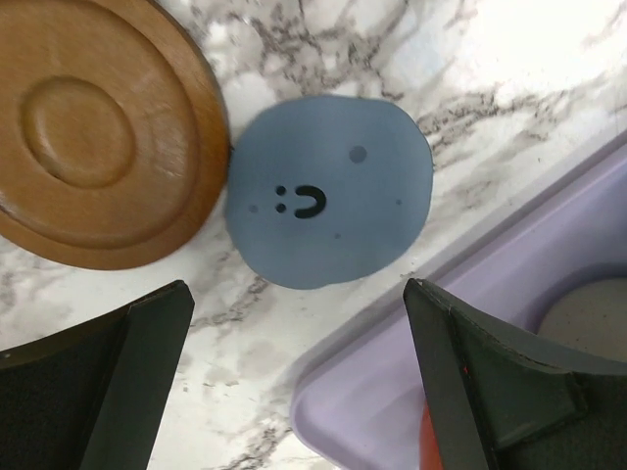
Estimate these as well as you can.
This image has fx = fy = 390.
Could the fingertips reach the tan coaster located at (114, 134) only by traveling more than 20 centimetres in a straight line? no
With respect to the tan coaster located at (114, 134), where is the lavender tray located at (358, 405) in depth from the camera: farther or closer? farther
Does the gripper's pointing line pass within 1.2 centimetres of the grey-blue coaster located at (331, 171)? no
